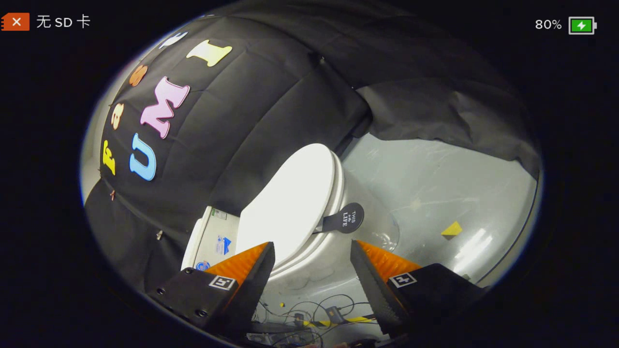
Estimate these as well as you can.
* **distance between the spot at (292, 83) and the black cloth wall at (251, 121):** 0.29 m
* **est. distance the spot at (337, 79) to the grey floor at (434, 193):** 0.77 m
* **sensor-to-grey floor at (434, 193) distance:** 0.46 m
* **the black cloth wall at (251, 121) distance from viewpoint:** 0.68 m
* **lens-to-spot at (411, 241) distance:** 0.45 m
* **the spot at (431, 205) camera range:** 0.46 m
